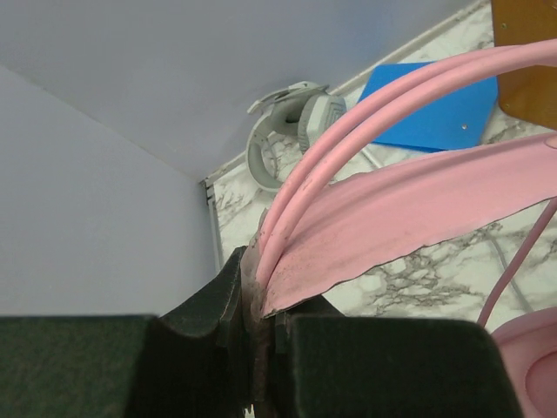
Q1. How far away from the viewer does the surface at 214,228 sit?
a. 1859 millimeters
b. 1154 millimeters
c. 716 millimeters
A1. c. 716 millimeters

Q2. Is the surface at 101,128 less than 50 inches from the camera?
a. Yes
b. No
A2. a. Yes

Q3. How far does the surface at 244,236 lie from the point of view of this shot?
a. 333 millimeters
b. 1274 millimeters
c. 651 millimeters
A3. c. 651 millimeters

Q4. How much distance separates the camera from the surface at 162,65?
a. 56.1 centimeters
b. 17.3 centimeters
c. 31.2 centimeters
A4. a. 56.1 centimeters

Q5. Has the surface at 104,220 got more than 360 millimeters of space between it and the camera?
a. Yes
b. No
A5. a. Yes

